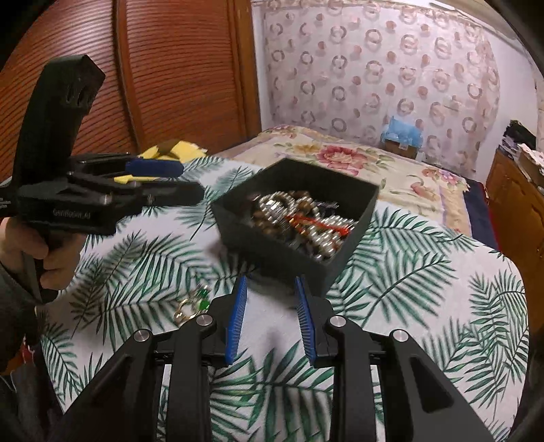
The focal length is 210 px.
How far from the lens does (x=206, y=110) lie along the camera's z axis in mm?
969

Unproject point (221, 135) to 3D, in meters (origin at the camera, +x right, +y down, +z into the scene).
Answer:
(-0.296, -0.558, 1.132)

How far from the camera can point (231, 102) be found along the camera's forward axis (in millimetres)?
1090

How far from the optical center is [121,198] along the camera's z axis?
3.46 inches

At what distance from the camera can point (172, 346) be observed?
2.61 inches

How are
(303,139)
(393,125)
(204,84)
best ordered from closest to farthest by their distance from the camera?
(204,84), (303,139), (393,125)

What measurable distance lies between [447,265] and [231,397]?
10.11 inches

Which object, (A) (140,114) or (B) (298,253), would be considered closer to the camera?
(B) (298,253)

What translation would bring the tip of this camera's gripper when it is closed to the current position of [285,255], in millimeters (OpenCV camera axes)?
(10, -17, 26)

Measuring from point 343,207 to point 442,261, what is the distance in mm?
142

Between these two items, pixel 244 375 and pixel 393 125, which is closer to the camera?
pixel 244 375

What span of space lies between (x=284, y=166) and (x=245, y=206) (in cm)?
7.7

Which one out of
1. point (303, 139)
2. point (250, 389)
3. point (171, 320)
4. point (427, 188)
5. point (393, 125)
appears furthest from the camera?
point (393, 125)

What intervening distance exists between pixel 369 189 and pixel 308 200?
0.07m

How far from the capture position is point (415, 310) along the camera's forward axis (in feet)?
0.49

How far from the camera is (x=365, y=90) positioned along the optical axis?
143.0cm

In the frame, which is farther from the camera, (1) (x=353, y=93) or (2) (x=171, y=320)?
(1) (x=353, y=93)

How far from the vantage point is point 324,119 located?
1827 mm

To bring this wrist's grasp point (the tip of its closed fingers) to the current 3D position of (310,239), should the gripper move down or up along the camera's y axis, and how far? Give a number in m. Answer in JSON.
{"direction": "up", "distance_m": 0.027}

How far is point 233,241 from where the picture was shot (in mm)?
207

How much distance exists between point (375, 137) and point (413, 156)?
43.8cm

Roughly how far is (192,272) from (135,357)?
0.16m

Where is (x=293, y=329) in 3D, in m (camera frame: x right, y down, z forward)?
(0.019, 0.081, 0.157)

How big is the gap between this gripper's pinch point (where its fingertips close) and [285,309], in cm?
5.3

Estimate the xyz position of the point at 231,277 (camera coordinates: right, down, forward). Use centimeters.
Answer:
(-3.9, 4.8, 20.0)

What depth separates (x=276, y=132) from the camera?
1256 millimetres

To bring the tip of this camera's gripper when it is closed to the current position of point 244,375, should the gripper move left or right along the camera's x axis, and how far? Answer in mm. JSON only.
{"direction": "left", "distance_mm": 21}
